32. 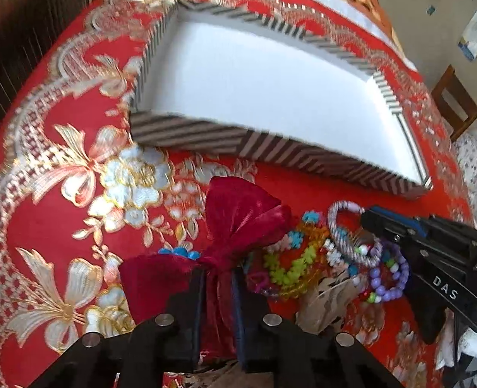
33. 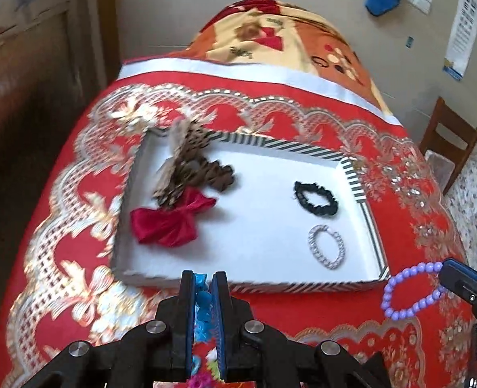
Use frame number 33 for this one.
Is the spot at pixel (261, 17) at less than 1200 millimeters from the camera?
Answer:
Yes
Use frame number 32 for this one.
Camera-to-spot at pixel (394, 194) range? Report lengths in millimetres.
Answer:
Around 244 millimeters.
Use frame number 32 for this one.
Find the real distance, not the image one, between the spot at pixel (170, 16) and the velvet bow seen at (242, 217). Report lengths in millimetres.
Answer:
They're about 252 millimeters apart.
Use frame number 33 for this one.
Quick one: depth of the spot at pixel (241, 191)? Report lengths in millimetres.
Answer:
Around 343 millimeters.
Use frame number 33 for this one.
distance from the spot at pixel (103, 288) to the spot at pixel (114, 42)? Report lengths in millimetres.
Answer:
That's roughly 768 millimeters.
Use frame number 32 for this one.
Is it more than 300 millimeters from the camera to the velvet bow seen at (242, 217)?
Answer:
No
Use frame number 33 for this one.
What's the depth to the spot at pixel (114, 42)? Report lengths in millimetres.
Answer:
Estimated at 627 millimeters.
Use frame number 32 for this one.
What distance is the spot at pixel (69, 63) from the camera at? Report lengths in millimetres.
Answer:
Somewhere near 180 millimeters.
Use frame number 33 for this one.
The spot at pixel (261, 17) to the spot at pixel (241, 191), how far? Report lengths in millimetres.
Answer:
approx 580 millimeters
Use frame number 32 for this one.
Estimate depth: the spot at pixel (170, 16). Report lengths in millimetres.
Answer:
215 millimeters from the camera.
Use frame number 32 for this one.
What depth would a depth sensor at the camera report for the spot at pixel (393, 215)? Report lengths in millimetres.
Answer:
Depth: 170 millimeters.
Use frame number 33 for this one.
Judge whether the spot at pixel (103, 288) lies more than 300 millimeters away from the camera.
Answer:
No
